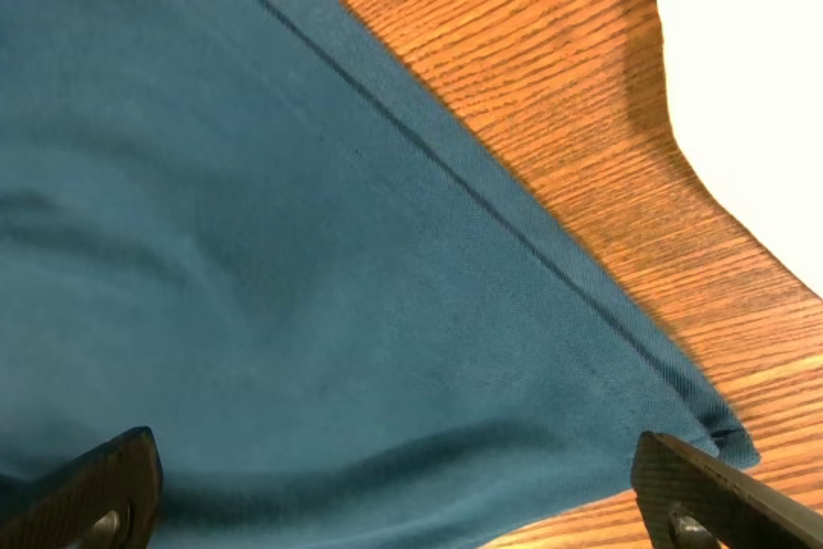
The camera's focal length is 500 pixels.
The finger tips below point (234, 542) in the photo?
no
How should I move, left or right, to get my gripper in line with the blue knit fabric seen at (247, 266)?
left
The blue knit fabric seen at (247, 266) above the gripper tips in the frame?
yes
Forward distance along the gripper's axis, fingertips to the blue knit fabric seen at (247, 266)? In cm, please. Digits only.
11.9
